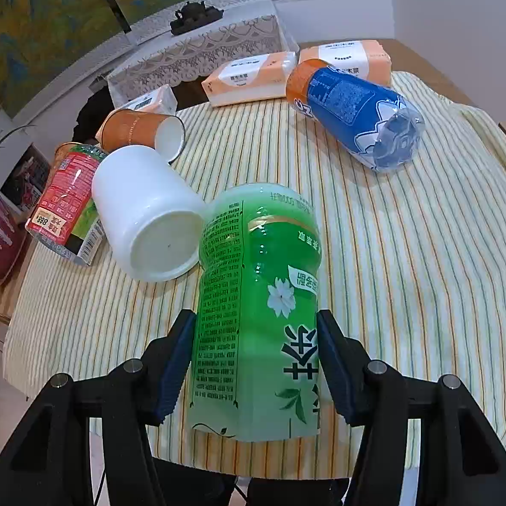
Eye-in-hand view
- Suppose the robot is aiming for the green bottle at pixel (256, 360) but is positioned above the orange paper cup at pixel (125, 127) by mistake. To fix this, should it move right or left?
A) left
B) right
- B
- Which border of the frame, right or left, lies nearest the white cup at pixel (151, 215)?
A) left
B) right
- A
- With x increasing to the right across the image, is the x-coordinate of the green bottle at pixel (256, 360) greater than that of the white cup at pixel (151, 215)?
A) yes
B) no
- A
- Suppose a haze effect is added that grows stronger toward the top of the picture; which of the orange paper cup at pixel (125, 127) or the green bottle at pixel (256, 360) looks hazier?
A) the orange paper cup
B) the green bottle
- A
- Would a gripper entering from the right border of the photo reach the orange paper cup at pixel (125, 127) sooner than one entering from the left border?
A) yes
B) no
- B
